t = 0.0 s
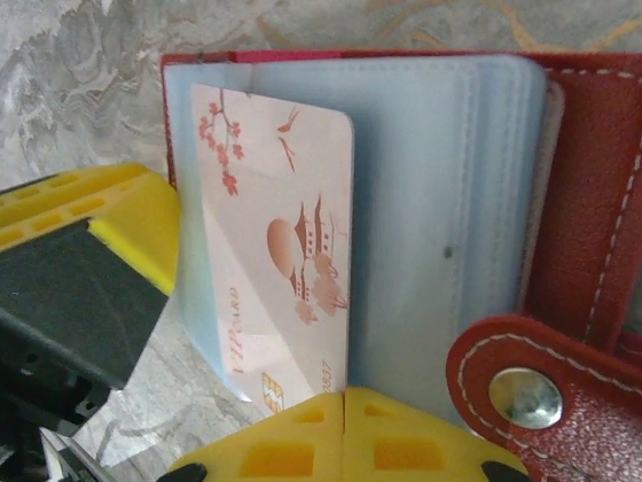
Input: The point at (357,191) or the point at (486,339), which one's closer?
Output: point at (486,339)
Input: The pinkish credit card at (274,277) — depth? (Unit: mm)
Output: 110
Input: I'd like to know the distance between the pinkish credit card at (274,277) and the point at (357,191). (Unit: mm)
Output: 33
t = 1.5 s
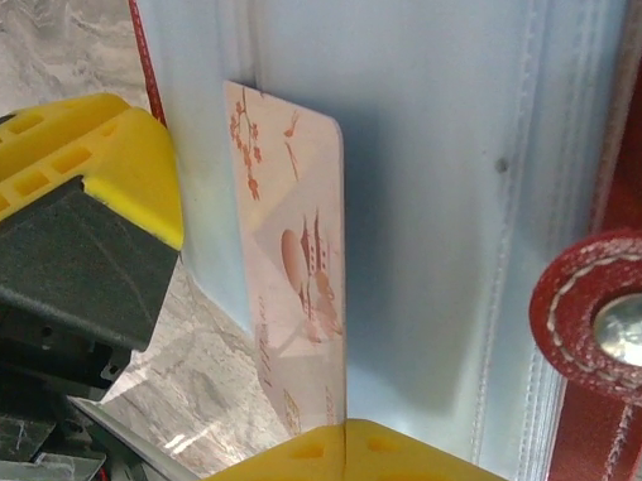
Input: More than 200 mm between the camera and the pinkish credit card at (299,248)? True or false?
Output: false
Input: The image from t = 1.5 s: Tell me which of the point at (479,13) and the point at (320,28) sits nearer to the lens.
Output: point at (479,13)
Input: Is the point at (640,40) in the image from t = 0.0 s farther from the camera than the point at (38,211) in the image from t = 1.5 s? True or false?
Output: false
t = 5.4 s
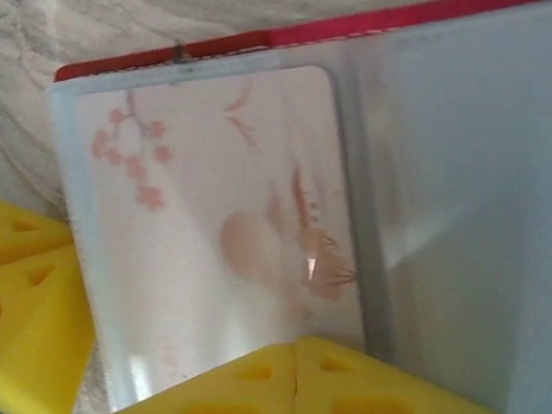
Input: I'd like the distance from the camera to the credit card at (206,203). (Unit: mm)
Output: 100
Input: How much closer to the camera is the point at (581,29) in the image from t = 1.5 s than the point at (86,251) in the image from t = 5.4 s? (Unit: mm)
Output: 55
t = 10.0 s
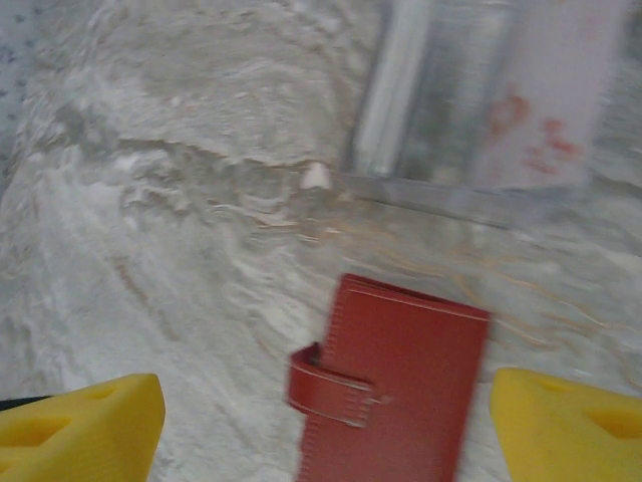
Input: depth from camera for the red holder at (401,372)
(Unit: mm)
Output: 171
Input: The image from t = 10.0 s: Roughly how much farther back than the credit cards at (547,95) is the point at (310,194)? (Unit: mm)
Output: 115
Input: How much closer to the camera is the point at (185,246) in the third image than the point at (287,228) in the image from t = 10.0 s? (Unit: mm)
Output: 151
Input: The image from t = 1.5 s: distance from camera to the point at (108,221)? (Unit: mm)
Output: 131
